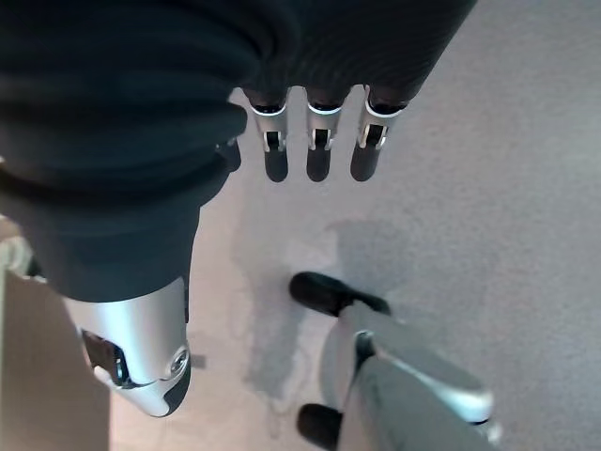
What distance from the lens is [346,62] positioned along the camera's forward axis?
86 mm

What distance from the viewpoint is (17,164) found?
62mm

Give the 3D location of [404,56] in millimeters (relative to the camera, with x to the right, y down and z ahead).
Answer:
(34, -53, 86)

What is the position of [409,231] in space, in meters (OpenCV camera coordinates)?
(0.232, -0.015, 0.561)

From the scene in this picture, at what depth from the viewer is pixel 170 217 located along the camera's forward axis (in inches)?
3.11

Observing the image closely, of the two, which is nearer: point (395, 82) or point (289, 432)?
point (395, 82)

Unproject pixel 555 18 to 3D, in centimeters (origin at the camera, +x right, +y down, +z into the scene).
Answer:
(47.7, -39.2, 51.6)

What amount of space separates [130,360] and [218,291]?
54.1 centimetres

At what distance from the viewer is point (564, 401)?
1.618 ft

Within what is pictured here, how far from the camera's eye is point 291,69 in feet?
0.286

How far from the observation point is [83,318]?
0.344ft

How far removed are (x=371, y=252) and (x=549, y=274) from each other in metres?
0.294

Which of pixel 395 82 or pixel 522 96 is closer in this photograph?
pixel 395 82

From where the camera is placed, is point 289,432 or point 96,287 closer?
point 96,287

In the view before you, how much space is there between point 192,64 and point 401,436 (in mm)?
225

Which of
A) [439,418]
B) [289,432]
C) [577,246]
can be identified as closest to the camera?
[439,418]

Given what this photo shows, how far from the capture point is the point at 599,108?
49.8 cm

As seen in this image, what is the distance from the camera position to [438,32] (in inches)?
3.07

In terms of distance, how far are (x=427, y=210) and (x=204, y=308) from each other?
0.498 metres

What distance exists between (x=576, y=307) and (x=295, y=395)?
0.515m

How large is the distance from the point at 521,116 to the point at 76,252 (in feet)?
2.244

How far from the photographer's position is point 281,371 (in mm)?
603

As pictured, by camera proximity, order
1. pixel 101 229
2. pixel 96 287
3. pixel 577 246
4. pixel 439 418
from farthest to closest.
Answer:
1. pixel 577 246
2. pixel 439 418
3. pixel 96 287
4. pixel 101 229
